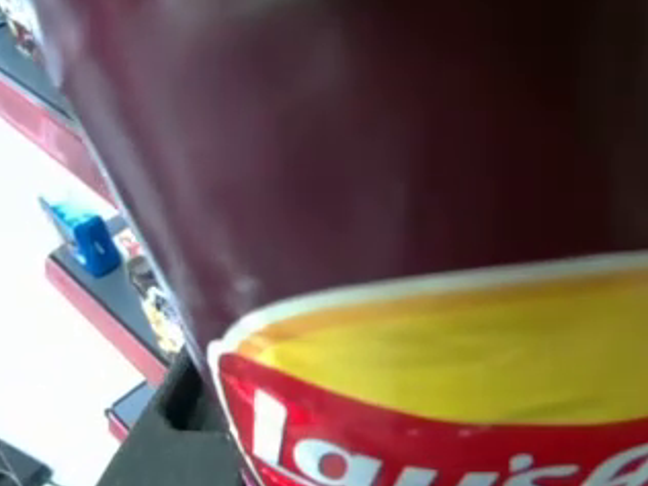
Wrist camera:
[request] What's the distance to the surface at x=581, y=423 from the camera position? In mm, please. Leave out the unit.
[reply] 54
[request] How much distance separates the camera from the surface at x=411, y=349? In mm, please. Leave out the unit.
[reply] 51
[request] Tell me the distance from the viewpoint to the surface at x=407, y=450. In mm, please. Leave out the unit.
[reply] 59
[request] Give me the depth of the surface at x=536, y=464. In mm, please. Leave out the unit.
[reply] 58
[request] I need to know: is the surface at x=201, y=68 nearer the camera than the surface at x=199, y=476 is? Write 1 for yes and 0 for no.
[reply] 1
